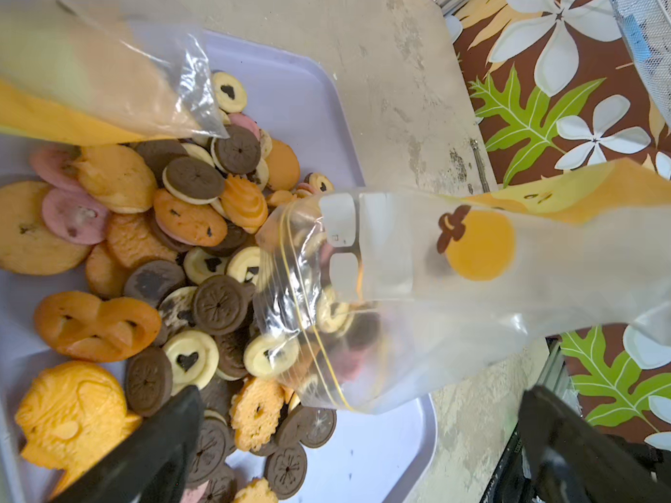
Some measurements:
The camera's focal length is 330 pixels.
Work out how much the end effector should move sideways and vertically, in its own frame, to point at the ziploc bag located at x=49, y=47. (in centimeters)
10.2 centimetres to the left / 8.8 centimetres up
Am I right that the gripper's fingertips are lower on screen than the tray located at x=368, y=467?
no
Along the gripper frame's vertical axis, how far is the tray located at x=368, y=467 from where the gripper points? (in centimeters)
19.9 centimetres down
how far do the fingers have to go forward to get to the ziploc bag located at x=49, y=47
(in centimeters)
5.6 centimetres
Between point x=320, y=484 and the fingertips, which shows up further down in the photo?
point x=320, y=484
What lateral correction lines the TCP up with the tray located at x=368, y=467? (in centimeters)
0.3 centimetres to the right
